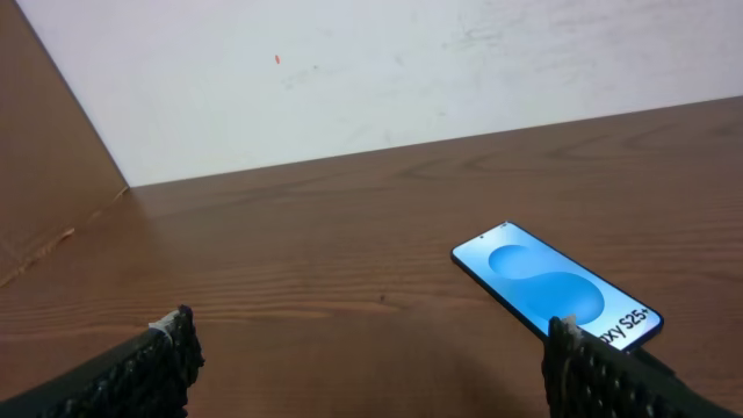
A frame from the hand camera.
length estimate for the phone:
154 mm.
